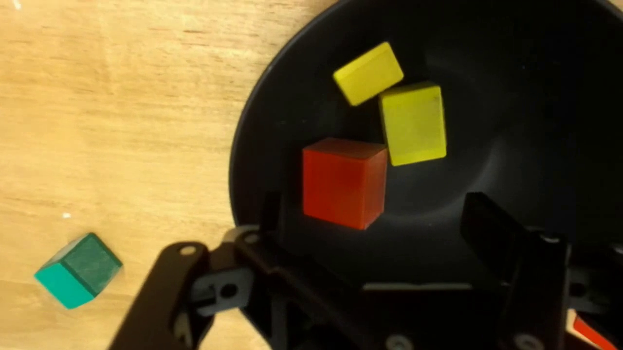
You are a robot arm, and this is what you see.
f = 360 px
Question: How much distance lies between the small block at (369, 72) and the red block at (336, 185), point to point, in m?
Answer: 0.054 metres

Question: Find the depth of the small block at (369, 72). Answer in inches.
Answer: 6.3 inches

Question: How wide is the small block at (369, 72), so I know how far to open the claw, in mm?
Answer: 28 millimetres

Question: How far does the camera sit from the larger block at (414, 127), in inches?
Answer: 6.6 inches

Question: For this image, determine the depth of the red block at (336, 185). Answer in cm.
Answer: 16.8 centimetres

